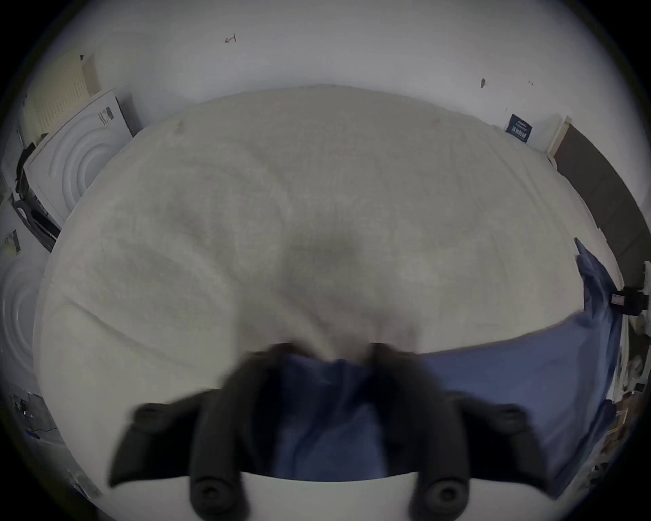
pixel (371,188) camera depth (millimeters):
171
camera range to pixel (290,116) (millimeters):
277
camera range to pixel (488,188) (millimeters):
194
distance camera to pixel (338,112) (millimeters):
290
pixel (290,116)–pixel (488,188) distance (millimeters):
340
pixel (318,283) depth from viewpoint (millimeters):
125
